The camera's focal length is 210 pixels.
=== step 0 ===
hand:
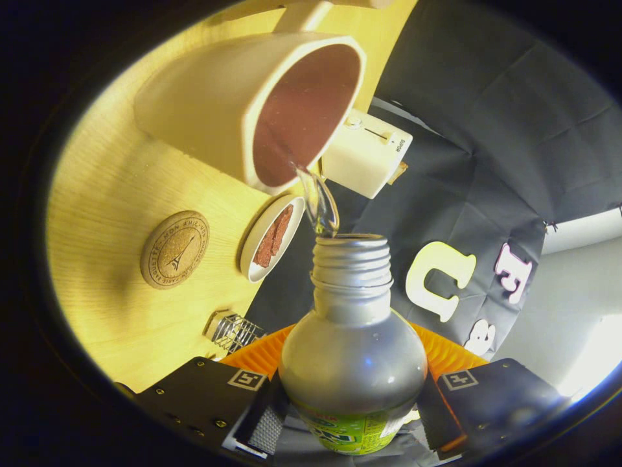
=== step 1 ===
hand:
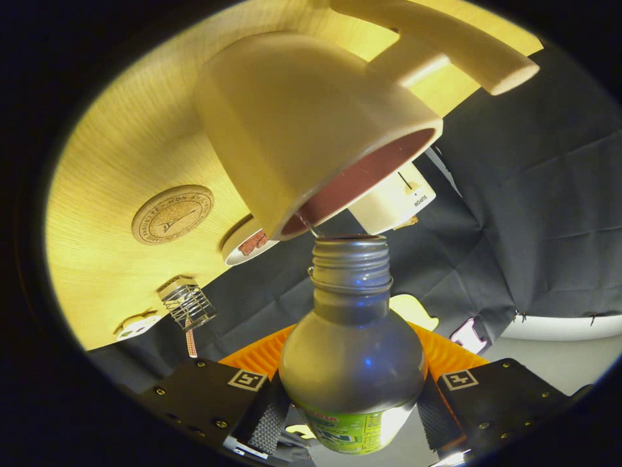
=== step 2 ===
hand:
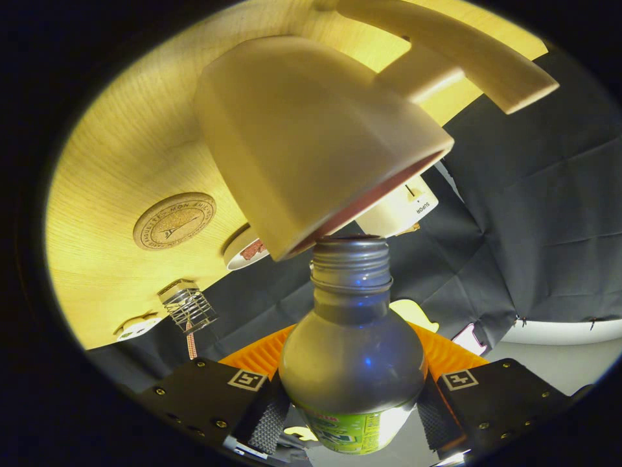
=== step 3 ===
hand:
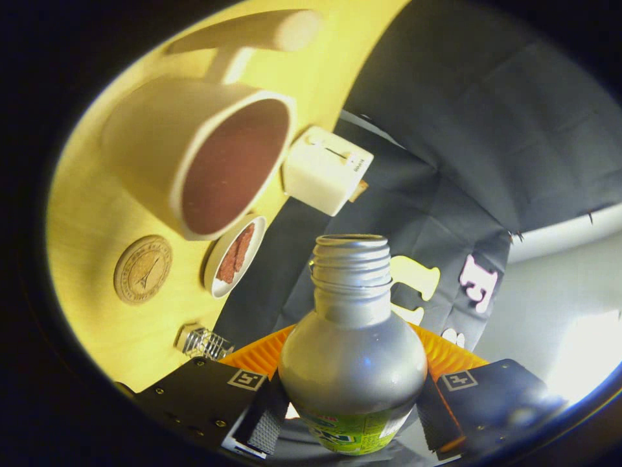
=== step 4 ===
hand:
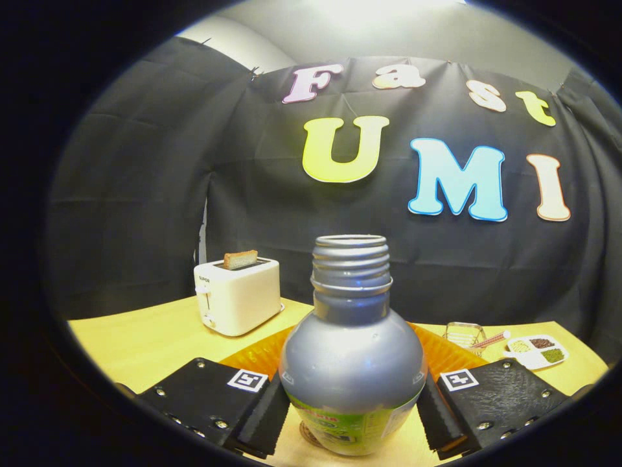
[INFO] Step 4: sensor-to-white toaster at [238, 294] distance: 40 centimeters.
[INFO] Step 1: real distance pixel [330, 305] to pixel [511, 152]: 90 centimeters.
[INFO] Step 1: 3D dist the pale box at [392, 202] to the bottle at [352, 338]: 34 centimeters.
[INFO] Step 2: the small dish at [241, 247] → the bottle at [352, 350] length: 26 centimeters.
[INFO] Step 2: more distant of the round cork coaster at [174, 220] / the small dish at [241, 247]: The small dish.
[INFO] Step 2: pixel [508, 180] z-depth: 54 centimeters.
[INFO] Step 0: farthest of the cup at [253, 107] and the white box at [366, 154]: The white box.
